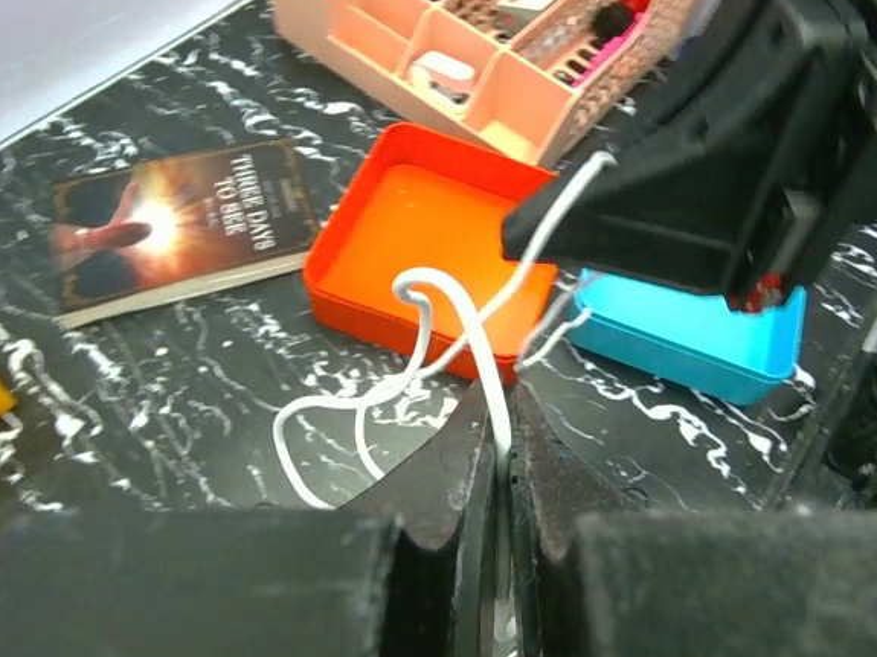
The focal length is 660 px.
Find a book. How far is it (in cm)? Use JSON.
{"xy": [192, 224], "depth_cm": 55.5}
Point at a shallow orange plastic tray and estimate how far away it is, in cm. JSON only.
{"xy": [430, 197], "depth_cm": 61.2}
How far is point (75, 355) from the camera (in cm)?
50.0
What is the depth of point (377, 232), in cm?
58.6
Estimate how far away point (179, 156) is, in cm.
59.8
